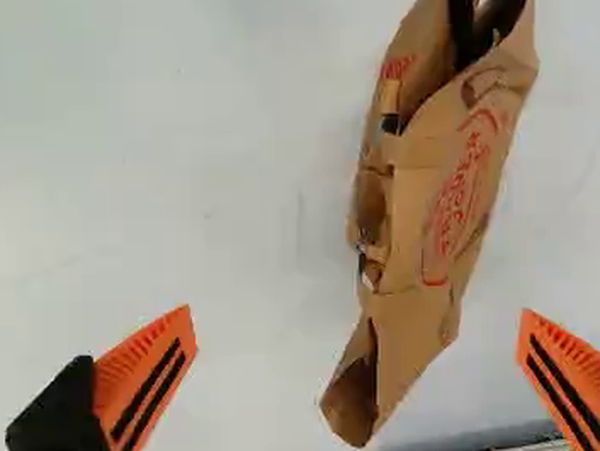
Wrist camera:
* **3D distance between the surface at (325, 268) and the surface at (225, 85) (centimeters):** 30
* **farther object (the surface at (225, 85) | the surface at (60, 312)):** surface at (60, 312)
* **sensor-to-surface at (218, 422) distance (centimeters):** 74
* **range to the surface at (325, 268) (centimeters):** 63
